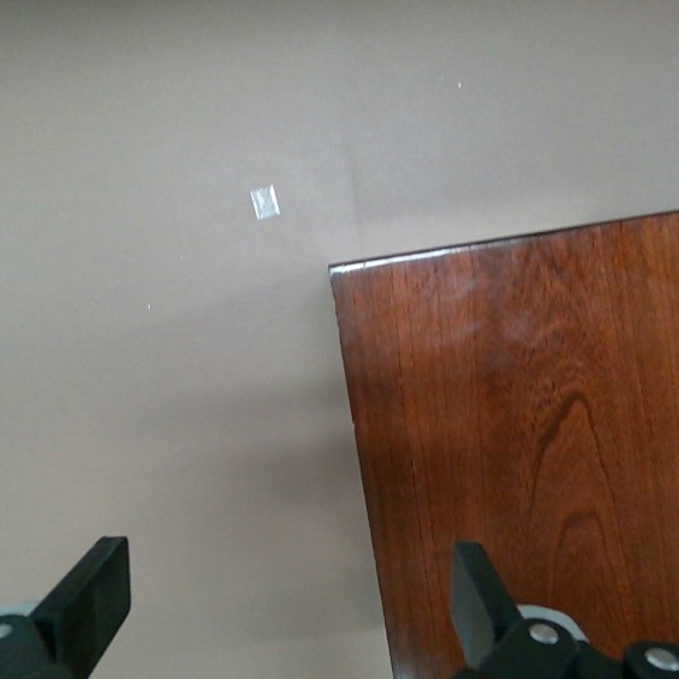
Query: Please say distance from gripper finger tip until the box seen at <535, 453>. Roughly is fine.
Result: around 0.27 m
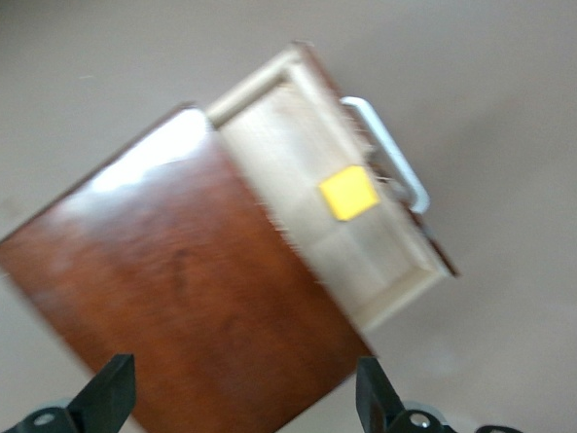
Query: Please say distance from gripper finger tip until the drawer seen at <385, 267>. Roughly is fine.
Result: around 0.38 m
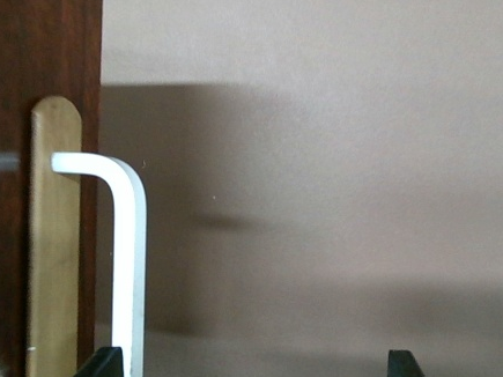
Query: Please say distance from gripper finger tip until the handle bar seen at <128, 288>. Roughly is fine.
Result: around 0.05 m
